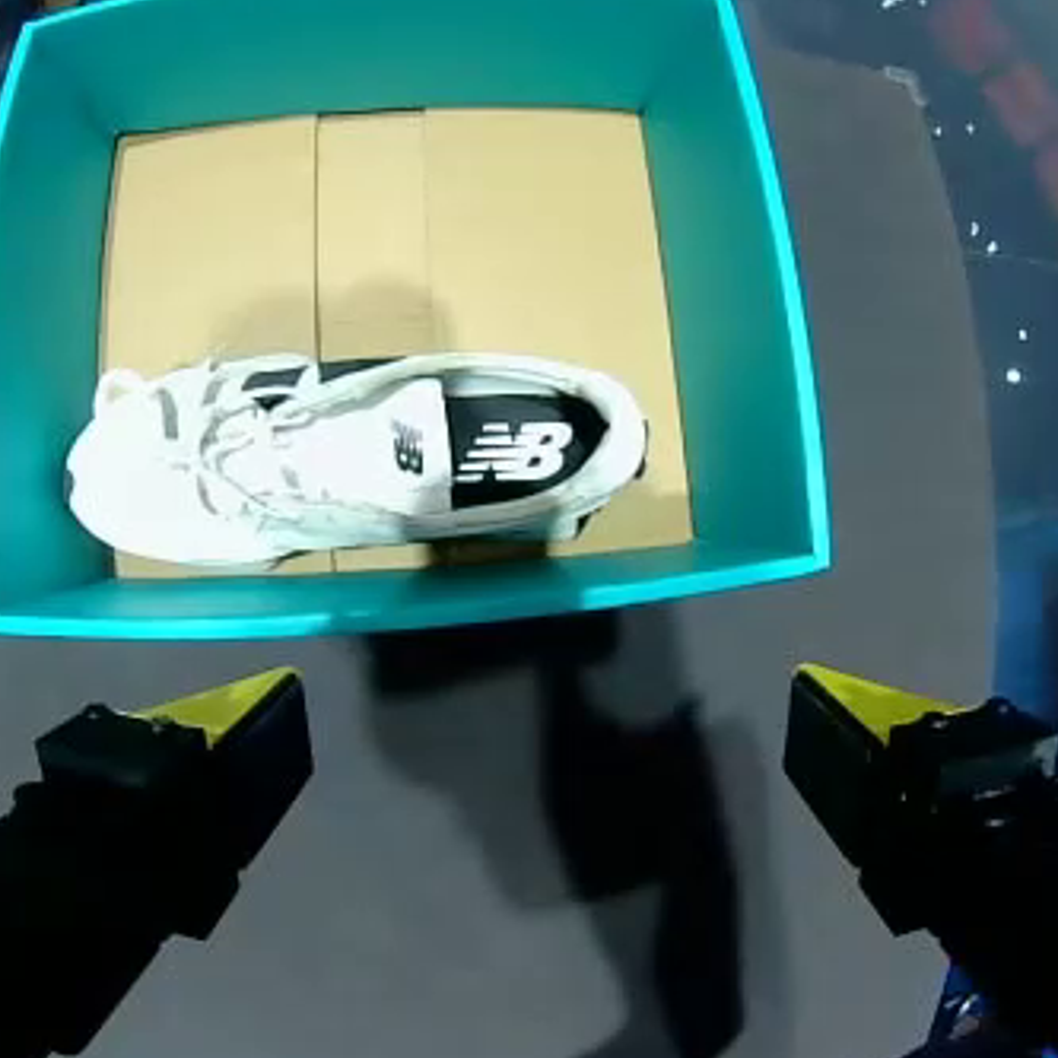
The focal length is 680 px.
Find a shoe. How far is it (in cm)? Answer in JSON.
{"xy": [239, 462], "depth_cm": 27.1}
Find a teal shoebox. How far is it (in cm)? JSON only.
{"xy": [411, 33], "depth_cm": 31.0}
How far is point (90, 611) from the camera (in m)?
0.23
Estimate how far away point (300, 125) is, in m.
0.37
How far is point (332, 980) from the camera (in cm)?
33.2
